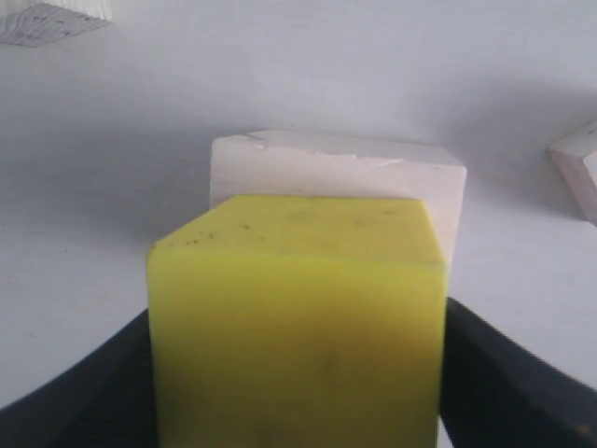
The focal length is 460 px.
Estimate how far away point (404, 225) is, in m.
0.115
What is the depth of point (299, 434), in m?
0.096
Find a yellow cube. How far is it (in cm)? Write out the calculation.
Position in the image: (297, 308)
Opposite edges: (150, 322), (443, 322)
Size in pixels = 443 - 150 = 293 px
Actual size ≈ 6.0 cm
Depth = focal length × actual size / size in pixels = 460 × 6.0 / 293 = 9.4 cm
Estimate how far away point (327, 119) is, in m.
0.222
